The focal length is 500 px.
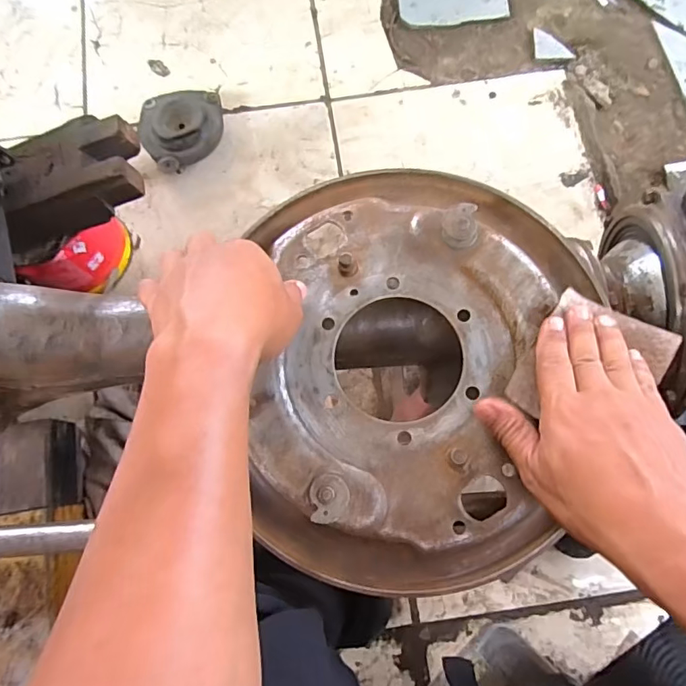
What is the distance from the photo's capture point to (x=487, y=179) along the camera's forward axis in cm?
80.9

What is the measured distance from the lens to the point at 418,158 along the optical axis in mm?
816

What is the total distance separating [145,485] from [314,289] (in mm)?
205

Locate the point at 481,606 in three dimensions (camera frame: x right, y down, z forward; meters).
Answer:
(0.179, 0.340, 0.650)

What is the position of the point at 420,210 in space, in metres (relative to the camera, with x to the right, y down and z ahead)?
(0.060, -0.102, 0.389)

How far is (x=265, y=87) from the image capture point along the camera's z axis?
2.767 feet

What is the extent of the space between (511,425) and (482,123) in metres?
0.661

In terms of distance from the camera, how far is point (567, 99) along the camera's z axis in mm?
827

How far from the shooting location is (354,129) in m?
0.830

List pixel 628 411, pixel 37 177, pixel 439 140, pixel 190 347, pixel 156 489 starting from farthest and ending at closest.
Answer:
pixel 439 140, pixel 37 177, pixel 628 411, pixel 190 347, pixel 156 489

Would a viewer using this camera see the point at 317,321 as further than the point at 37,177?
No

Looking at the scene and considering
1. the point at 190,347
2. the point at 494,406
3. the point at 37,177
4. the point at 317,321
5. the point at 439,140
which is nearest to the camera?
the point at 190,347

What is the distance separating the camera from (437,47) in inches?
34.03

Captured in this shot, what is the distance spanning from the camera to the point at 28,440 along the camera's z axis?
1.806 feet

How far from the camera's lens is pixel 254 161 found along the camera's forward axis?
0.812 meters

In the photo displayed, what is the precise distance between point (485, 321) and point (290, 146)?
57.7 centimetres

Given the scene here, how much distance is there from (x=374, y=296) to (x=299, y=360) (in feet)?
0.240

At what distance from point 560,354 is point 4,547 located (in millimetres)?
401

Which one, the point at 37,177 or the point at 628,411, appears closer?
the point at 628,411

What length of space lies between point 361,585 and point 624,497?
17.1 centimetres

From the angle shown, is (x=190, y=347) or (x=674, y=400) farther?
(x=674, y=400)

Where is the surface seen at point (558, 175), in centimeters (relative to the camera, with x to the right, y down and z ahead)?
(34.1, -26.5, 79.9)

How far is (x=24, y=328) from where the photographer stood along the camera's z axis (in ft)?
1.260
